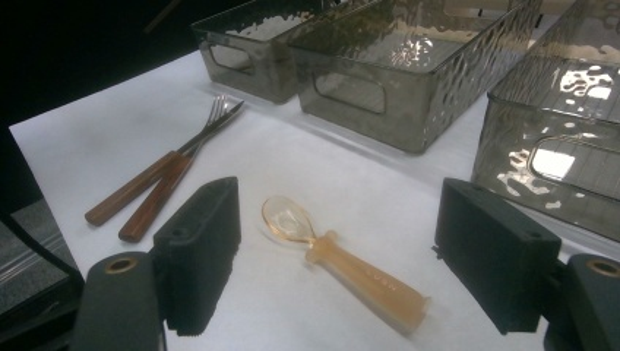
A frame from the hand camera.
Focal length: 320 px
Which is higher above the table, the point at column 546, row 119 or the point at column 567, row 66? the point at column 546, row 119
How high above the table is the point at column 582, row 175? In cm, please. ~4.2 cm
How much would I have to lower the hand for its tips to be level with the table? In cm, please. ~10.5 cm
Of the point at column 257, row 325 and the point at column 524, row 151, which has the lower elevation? the point at column 257, row 325
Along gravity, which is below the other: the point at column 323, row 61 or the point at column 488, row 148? the point at column 488, row 148
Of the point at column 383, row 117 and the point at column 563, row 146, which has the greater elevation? the point at column 563, row 146
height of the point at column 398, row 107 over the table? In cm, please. ~4.4 cm
